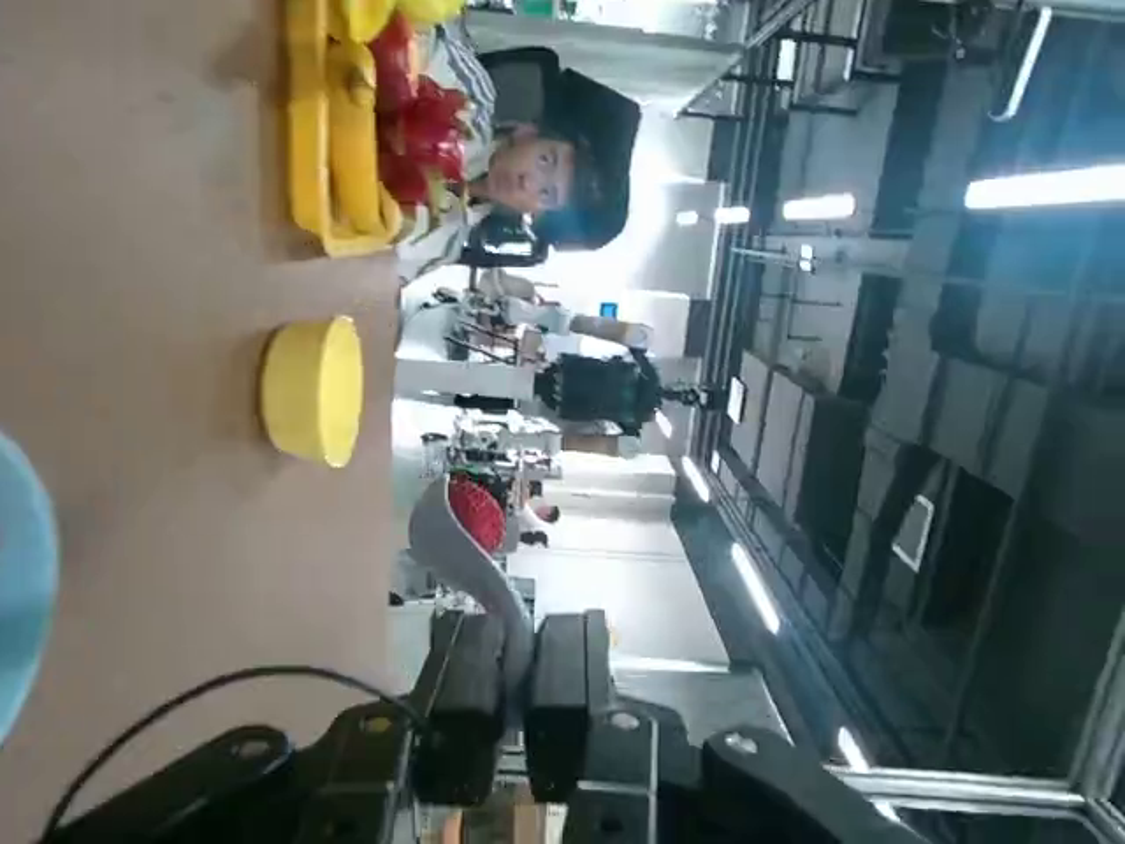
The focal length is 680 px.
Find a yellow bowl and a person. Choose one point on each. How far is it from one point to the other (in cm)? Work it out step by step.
Yellow bowl: pixel (313, 391), depth ≈ 47.3 cm
Person: pixel (554, 167), depth ≈ 142.3 cm
Gap in the image plane ≈ 54.3 cm
Depth gap = 142.3 - 47.3 = 95.0 cm
Straight-line distance = √(gap in the image plane² + depth gap²) = √(54.3² + 95.0²) = 109.4 cm
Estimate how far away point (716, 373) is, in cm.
699.4
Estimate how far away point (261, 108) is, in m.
0.453
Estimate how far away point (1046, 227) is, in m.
3.359
